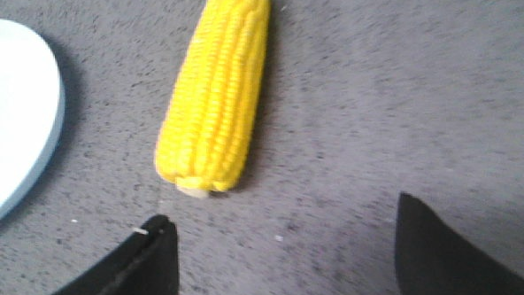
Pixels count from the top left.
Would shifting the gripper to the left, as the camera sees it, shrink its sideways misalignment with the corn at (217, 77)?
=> Yes
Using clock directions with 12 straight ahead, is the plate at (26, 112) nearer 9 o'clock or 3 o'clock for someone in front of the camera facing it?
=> 3 o'clock
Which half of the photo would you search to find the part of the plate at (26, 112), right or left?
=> Left
